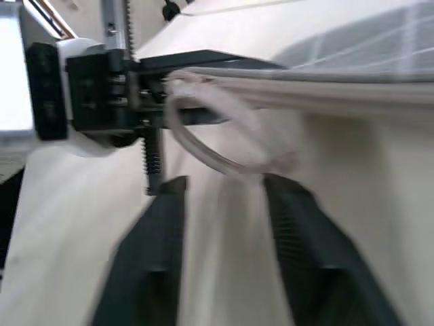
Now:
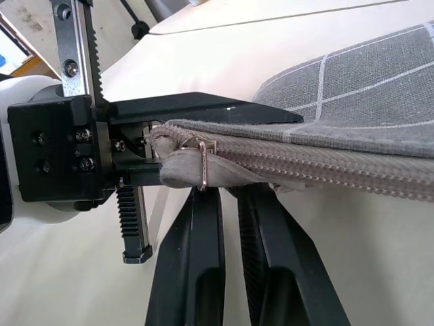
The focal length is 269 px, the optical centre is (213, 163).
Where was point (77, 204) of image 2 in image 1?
[114, 140]
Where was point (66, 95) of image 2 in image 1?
[106, 50]
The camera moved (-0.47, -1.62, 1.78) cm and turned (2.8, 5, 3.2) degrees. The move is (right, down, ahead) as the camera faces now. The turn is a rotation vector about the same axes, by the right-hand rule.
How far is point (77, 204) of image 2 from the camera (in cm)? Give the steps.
Same point in image 1: (114, 140)
Lens distortion: small
With the camera's turn undone = (114, 140) rotated by (-2.8, -5, -3.2) degrees = (86, 159)
Shift in y = 159 − 204 = -45 px
Pixels from centre = 159 − 163 = -4 px
Depth = (focal length × move down − pixels from centre × move ahead) ÷ shift = (269 × (-1.62) − (-4) × 1.78) ÷ (-45) = (-435.78 − (-7.12)) ÷ (-45) = -428.66 ÷ (-45) = 9.5 cm
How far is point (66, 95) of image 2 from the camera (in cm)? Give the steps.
Same point in image 1: (106, 50)
Lens distortion: small
With the camera's turn undone = (106, 50) rotated by (-2.8, -5, -3.2) degrees = (74, 68)
Shift in y = 68 − 95 = -27 px
Pixels from centre = 68 − 163 = -95 px
Depth = (focal length × move down − pixels from centre × move ahead) ÷ shift = (269 × (-1.62) − (-95) × 1.78) ÷ (-27) = (-435.78 − (-169.1)) ÷ (-27) = -266.68 ÷ (-27) = 9.9 cm
